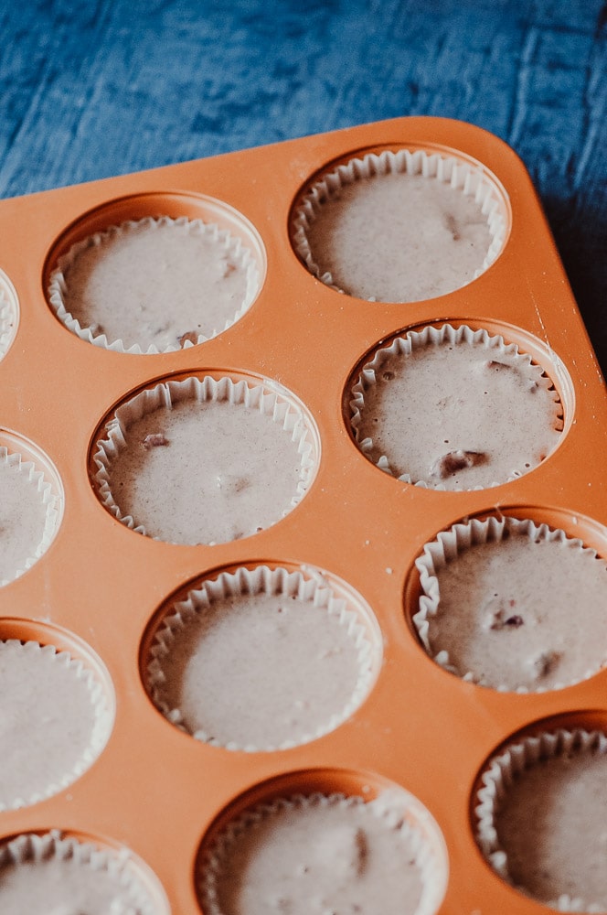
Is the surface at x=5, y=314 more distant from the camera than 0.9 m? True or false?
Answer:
false
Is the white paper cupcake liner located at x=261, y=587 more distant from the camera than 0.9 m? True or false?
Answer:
false
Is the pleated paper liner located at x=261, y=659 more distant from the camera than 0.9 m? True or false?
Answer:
false
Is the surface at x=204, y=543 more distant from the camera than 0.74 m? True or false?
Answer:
false
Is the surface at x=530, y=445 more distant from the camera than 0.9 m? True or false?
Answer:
false
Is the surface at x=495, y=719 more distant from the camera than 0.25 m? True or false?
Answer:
true
